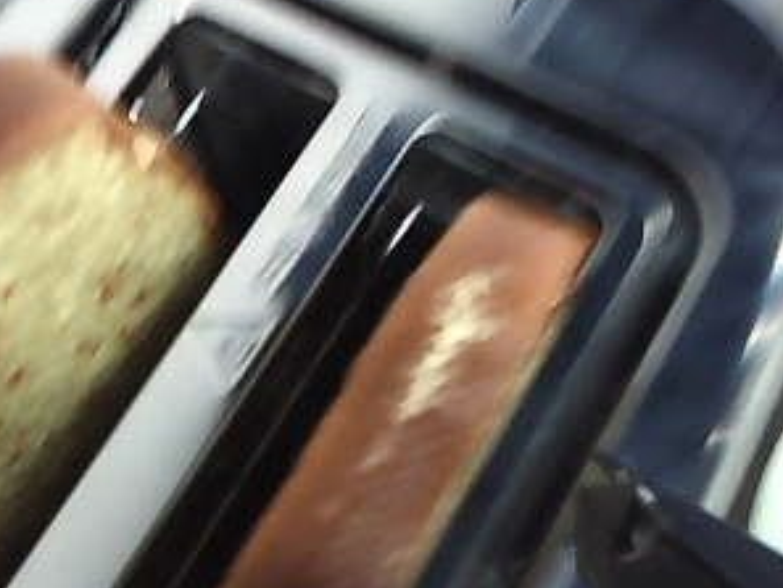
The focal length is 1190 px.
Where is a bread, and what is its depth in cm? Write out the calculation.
Position in the image: (351, 547)
Edge pixels: (276, 493), (420, 576)
Size in pixels = √((420 - 276)² + (576 - 493)²) = 166 px
Actual size ≈ 2.1 cm
Distance = focal length · actual size / size in pixels = 1190 · 2.1 / 166 = 15.1 cm
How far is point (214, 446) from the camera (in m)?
0.197
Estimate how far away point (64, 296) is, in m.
0.197
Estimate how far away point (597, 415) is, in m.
0.189
